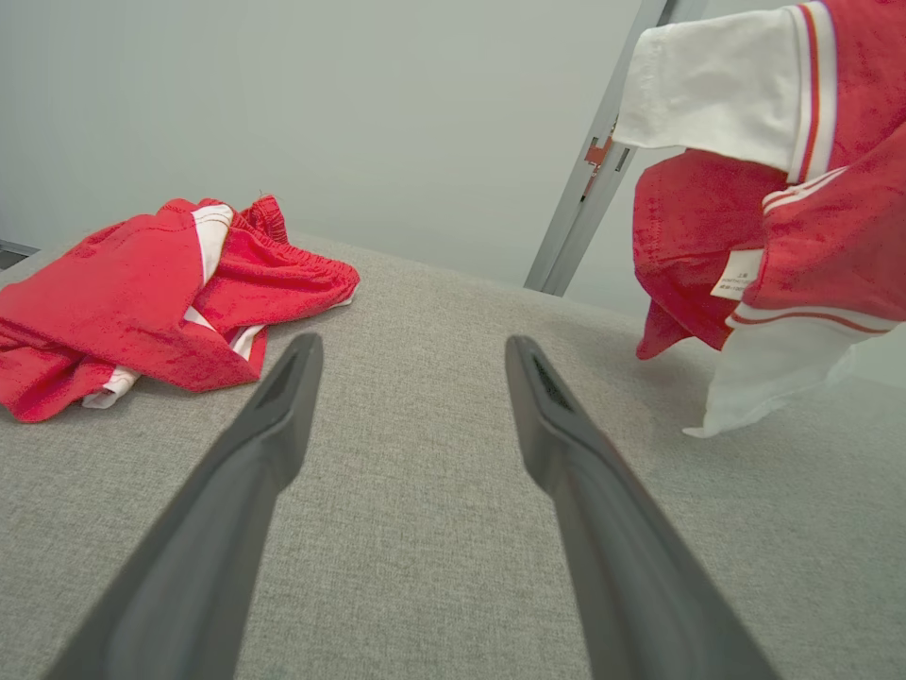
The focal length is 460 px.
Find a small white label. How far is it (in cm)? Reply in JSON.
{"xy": [733, 275], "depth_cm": 25.5}
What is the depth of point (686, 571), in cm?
5.7
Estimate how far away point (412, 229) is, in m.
0.76
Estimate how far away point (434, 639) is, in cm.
17.8
